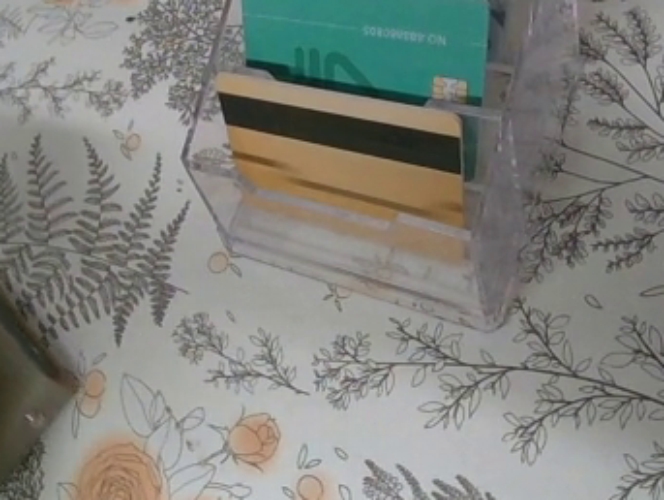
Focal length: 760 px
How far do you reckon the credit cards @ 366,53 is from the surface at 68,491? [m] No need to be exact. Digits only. 0.19
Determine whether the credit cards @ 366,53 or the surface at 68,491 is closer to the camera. credit cards @ 366,53
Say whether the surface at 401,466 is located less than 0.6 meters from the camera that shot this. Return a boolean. true
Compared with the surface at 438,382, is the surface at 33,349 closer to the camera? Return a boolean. false
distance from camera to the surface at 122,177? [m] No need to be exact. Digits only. 0.31
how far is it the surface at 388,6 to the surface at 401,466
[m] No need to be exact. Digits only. 0.14
